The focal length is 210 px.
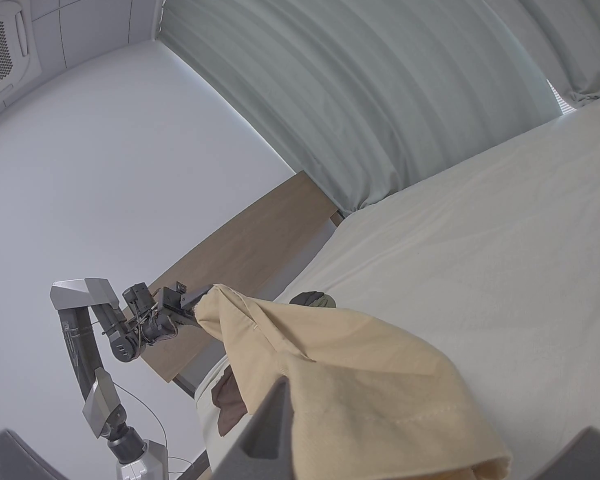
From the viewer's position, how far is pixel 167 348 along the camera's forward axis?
787mm

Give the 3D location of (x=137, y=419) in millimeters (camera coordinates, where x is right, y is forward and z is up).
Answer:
(-797, 628, -838)

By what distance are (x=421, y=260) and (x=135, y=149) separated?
5.121 ft

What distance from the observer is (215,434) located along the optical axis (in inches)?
16.04

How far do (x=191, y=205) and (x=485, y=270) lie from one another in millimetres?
1303

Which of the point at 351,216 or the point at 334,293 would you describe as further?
the point at 351,216

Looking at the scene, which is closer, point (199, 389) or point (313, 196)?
point (199, 389)

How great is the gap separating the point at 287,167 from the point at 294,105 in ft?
1.50

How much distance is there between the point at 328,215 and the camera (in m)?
1.50

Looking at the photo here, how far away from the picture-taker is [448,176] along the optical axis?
83.8 cm

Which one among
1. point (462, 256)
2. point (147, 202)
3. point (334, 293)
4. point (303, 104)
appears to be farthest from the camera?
point (303, 104)

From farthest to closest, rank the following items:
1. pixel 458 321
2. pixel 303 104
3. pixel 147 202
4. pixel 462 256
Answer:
pixel 303 104
pixel 147 202
pixel 462 256
pixel 458 321

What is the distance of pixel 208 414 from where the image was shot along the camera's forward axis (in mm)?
529

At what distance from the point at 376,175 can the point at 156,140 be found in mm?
1398

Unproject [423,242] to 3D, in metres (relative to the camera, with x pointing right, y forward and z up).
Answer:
(0.355, 0.557, 0.001)

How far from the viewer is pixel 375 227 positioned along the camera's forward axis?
945 millimetres

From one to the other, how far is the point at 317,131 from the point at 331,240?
27.70 inches

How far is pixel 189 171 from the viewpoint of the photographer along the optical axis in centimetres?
119.8

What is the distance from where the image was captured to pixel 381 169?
1.18m

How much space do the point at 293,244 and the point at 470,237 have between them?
984 mm

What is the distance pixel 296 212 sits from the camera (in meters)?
1.39

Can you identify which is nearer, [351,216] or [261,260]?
[261,260]

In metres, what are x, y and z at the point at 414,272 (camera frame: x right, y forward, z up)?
(0.282, 0.478, -0.075)
